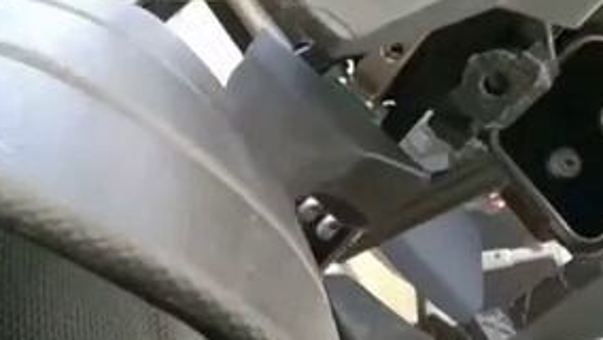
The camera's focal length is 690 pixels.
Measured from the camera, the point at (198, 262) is 6.8 centimetres away.
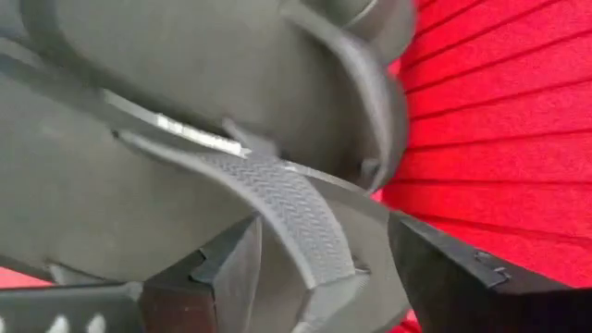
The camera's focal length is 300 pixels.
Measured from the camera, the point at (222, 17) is 13.0 centimetres away.
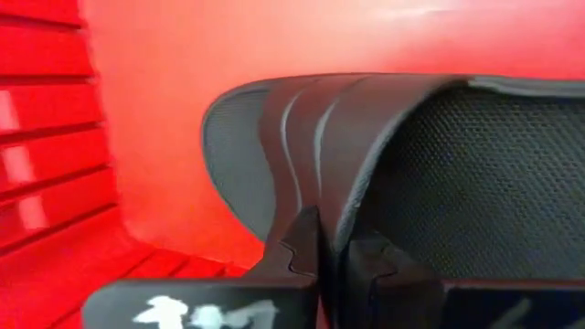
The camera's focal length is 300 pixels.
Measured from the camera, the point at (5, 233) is 16.5 centimetres away.
